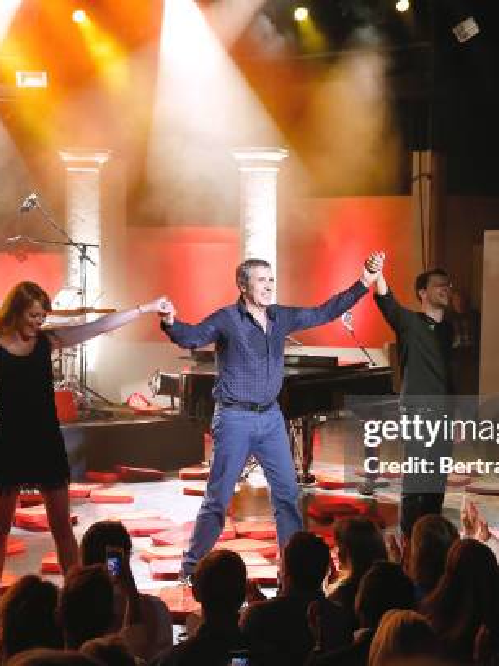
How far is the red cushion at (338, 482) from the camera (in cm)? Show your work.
Edge pixels: (315, 482), (355, 482)
Actual size ≈ 32.7 cm
Size in pixels = 355 − 315 = 40 px
Focal length ≈ 1290 px
Distance = focal length × actual size ÷ size in pixels = 1290 × 32.7 ÷ 40 = 1054.6 cm
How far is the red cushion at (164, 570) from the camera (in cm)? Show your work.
Edge pixels: (149, 568), (181, 568)
Actual size ≈ 18.1 cm
Size in pixels = 181 − 149 = 32 px
Distance = focal length × actual size ÷ size in pixels = 1290 × 18.1 ÷ 32 = 729.7 cm
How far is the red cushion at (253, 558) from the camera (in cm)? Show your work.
Edge pixels: (236, 552), (274, 563)
Actual size ≈ 22.7 cm
Size in pixels = √((274 − 236)² + (563 − 552)²) = 40 px
Distance = focal length × actual size ÷ size in pixels = 1290 × 22.7 ÷ 40 = 732.1 cm
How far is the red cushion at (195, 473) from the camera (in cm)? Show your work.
Edge pixels: (178, 473), (209, 473)
Actual size ≈ 26.5 cm
Size in pixels = 209 − 178 = 31 px
Distance = focal length × actual size ÷ size in pixels = 1290 × 26.5 ÷ 31 = 1102.7 cm
